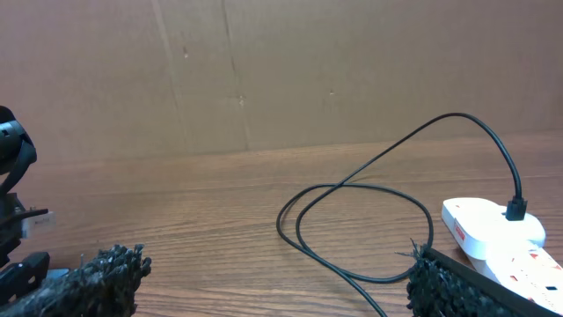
Laterally, the connector seen at 516,205 lies away from the gripper tips by 23.8 cm right.
Projected onto the approach axis, the distance from the fingertips to the connector seen at 516,205 comes to 16.8 cm.
